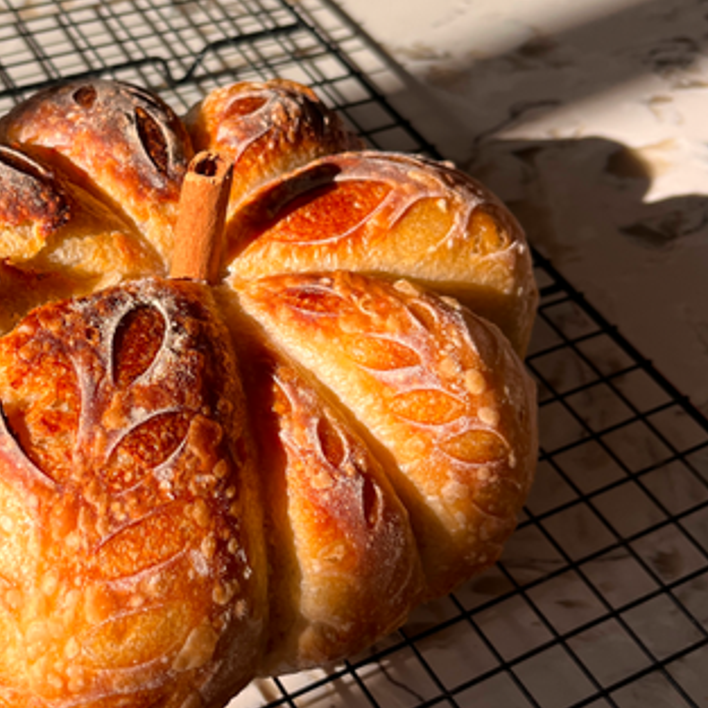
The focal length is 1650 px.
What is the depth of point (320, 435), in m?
0.443
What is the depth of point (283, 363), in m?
0.460
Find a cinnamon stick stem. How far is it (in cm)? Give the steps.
Location: (202, 218)
Opposite edges: (191, 279), (213, 152)
Span in the image = √((213 - 191)² + (279 - 152)²) = 129 px
Real span ≈ 3.5 cm
Distance from the camera = focal length · real span / span in the image = 1650 · 3.5 / 129 = 44.8 cm
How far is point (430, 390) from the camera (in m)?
0.453
